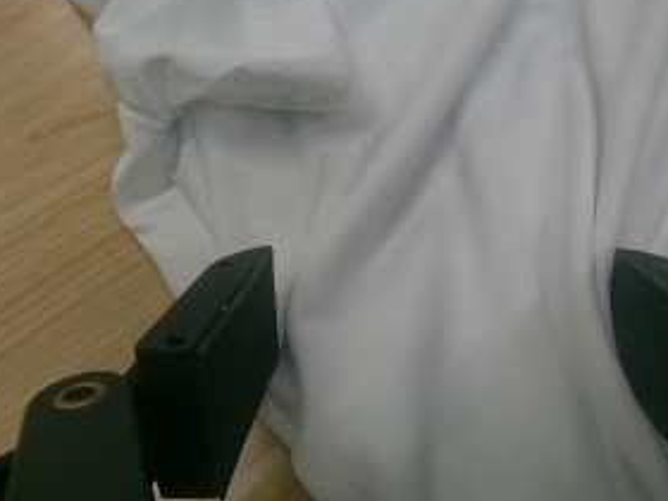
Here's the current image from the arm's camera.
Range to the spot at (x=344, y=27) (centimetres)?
Estimated at 13.0 centimetres.
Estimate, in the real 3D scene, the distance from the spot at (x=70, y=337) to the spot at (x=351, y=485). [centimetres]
The distance is about 7.0 centimetres.
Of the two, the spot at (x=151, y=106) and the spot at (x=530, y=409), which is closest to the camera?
It looks like the spot at (x=530, y=409) is nearer.
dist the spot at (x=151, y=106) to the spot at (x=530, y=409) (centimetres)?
About 9.9 centimetres.
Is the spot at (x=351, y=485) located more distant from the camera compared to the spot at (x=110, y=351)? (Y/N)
N.
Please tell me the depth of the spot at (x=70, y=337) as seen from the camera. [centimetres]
Estimated at 11.7 centimetres.
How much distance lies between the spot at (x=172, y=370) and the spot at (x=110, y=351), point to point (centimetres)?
They're about 5.3 centimetres apart.
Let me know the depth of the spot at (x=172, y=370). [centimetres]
I'd estimate 6.8 centimetres.
